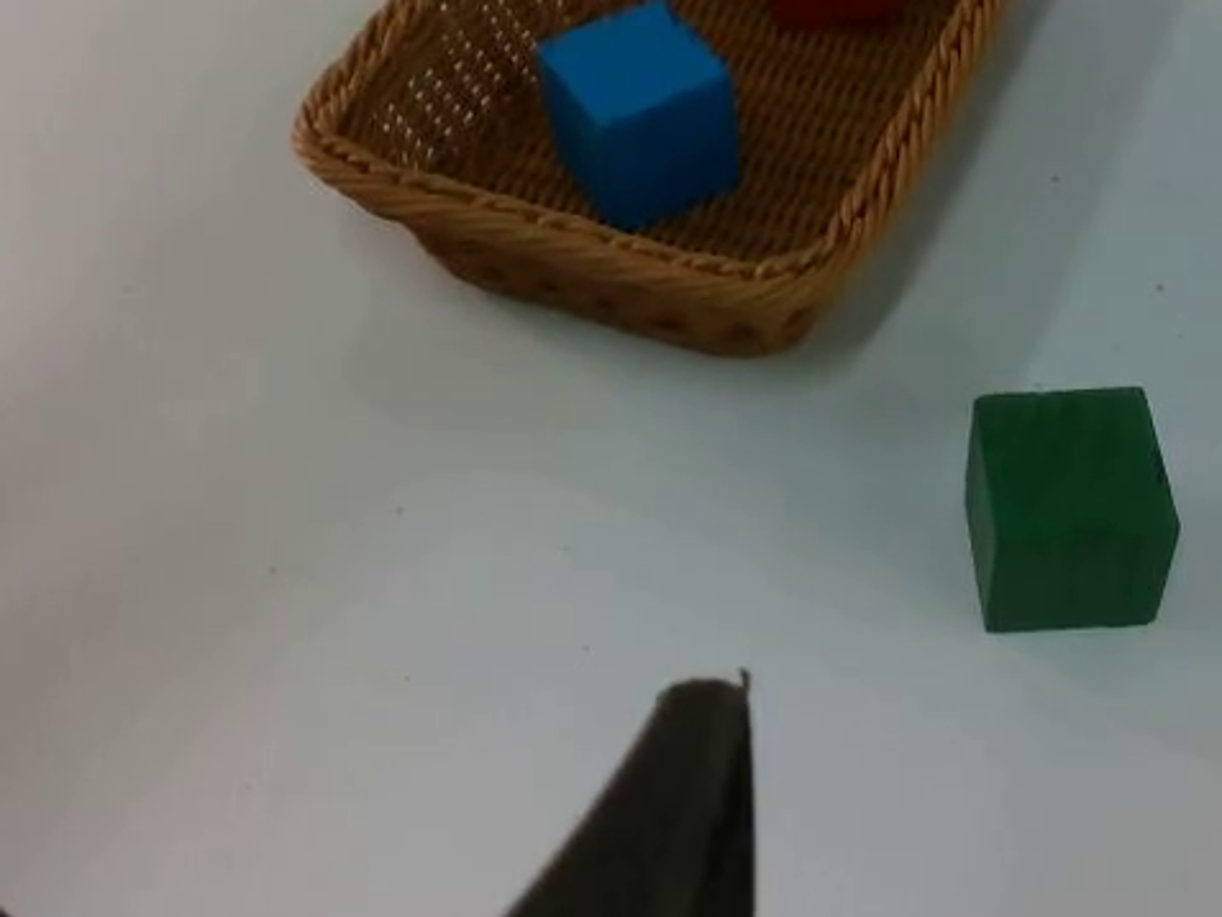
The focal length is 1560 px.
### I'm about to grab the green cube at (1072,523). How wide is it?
5.7 centimeters

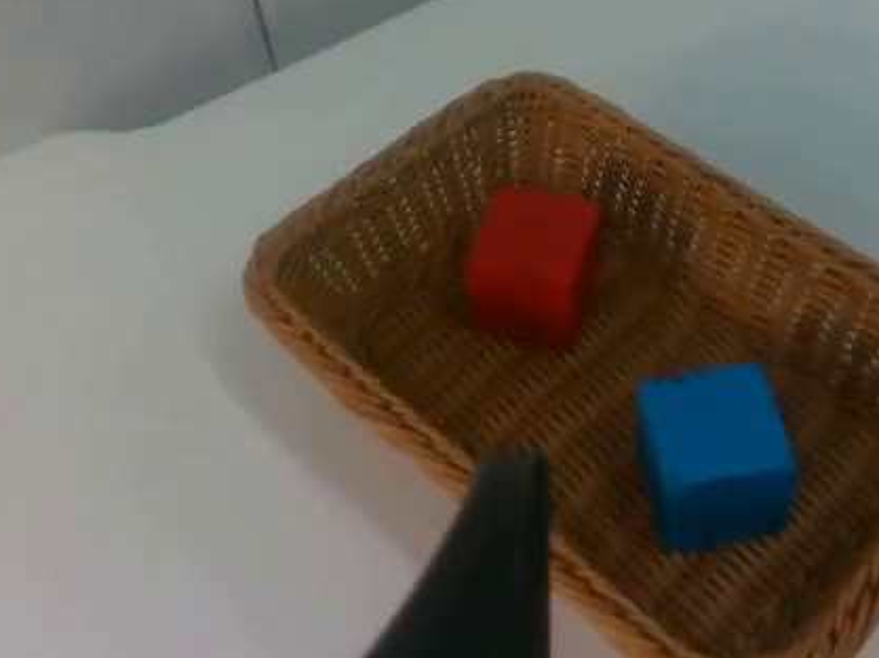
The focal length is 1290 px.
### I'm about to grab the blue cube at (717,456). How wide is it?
5.4 centimeters

